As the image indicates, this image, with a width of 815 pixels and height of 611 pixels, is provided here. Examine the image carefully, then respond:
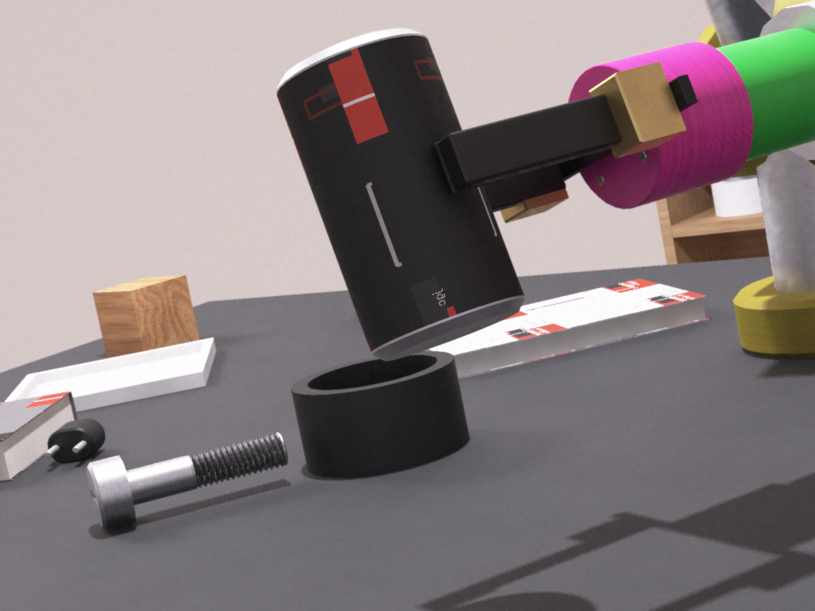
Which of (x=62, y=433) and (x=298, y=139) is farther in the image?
(x=62, y=433)

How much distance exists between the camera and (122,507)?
980 mm

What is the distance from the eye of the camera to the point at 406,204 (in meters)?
0.706

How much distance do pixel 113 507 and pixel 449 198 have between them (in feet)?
1.158

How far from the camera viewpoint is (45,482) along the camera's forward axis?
114.9cm

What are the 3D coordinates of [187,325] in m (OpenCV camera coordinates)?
(-0.194, 0.018, 1.605)

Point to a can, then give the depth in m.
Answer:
(396,194), 0.707 m

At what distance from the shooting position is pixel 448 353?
3.451ft

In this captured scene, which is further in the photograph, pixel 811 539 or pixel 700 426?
pixel 700 426

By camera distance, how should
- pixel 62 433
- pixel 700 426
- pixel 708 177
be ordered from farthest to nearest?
pixel 62 433
pixel 700 426
pixel 708 177

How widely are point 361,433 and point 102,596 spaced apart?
19.1 centimetres

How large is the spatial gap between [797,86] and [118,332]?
89.8 cm

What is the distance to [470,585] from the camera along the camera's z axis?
0.776 m

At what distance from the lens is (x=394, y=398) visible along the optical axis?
996 mm

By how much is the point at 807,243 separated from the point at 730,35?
5.23 inches

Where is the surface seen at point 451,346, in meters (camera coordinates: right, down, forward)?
(0.030, 0.028, 1.249)

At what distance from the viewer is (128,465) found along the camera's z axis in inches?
45.37

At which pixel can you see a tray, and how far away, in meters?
(126, 376), 1.478 meters

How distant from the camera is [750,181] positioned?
259.0cm
